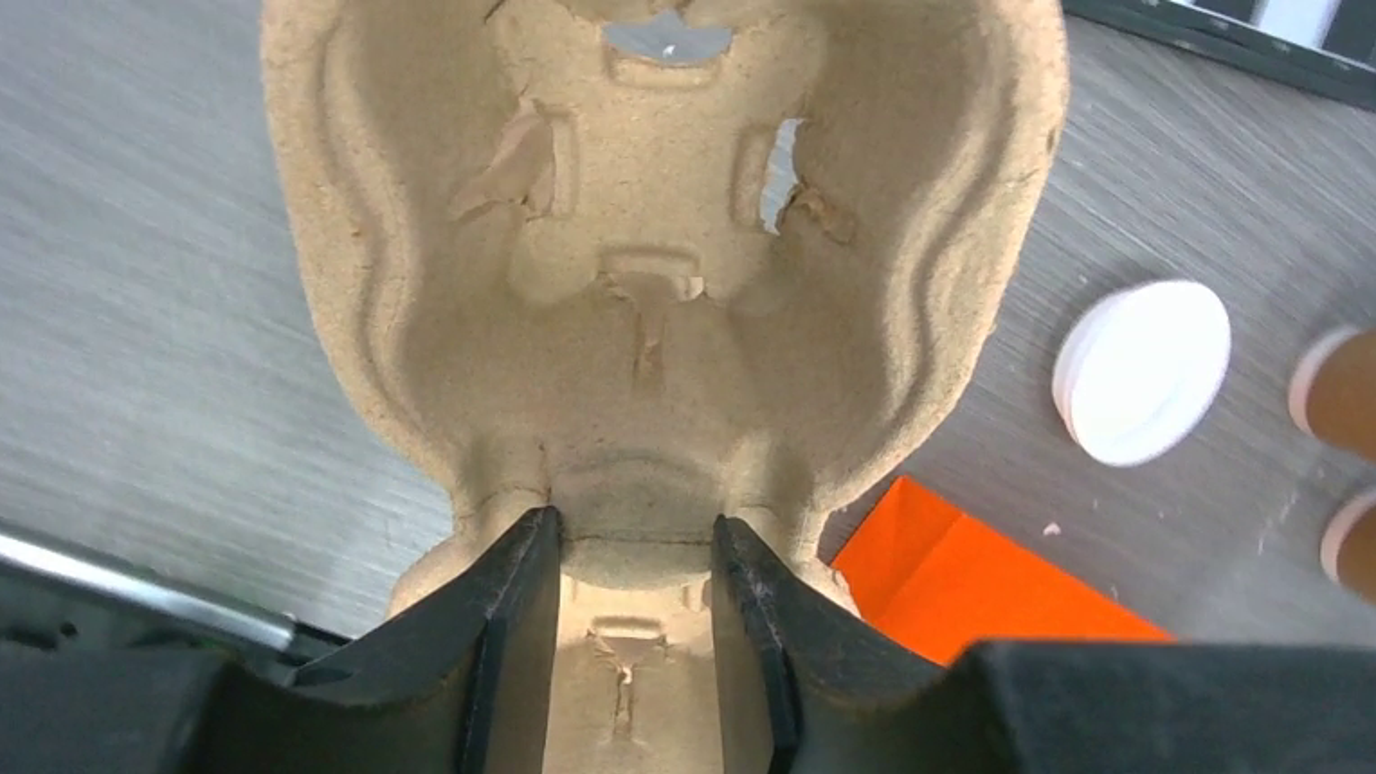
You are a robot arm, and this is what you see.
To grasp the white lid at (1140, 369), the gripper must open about 9 centimeters.
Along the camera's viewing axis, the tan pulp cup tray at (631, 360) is 14 centimeters out.
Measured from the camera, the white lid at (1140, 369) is 38 centimeters away.
